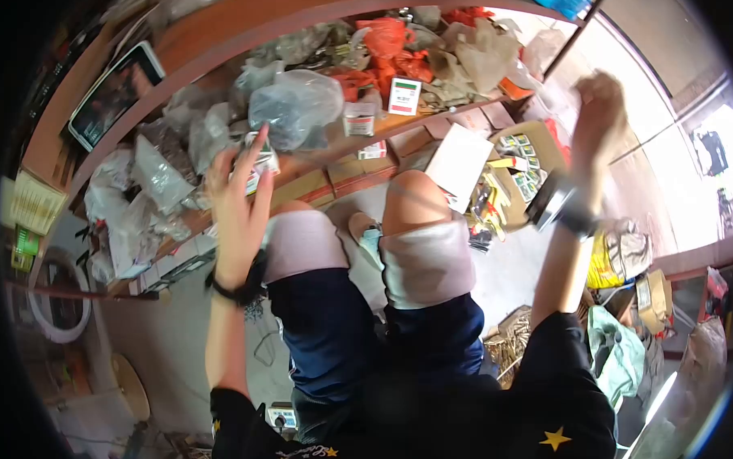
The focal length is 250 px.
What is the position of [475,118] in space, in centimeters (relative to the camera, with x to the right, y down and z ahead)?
(41.3, -42.3, 81.7)

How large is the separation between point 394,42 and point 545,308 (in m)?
0.694

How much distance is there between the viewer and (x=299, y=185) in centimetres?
78.5

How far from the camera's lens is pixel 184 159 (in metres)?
0.535

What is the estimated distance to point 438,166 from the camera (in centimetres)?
66.4

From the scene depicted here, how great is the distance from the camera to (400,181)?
382 mm

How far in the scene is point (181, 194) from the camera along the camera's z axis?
45.3 centimetres

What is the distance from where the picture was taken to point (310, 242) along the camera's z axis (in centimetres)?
35.2

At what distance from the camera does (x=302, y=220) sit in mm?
351

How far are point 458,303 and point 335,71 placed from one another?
2.030 ft

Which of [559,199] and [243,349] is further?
[243,349]

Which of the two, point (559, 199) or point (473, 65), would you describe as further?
point (473, 65)

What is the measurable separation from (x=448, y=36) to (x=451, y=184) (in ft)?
1.480

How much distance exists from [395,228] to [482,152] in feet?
1.652

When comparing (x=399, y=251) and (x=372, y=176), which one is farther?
(x=372, y=176)

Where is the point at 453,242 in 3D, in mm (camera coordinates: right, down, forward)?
(132, 19, 363)

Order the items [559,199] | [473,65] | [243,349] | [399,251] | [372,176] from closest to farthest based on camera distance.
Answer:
[559,199]
[243,349]
[399,251]
[473,65]
[372,176]

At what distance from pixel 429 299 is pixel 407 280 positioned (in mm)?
48

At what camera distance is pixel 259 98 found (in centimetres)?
47.8

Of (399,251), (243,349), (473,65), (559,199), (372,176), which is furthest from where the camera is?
(372,176)

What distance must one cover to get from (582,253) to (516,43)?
2.208ft

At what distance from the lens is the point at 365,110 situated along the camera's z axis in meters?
0.535

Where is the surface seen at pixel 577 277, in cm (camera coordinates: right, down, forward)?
(27.1, 6.2, 23.0)
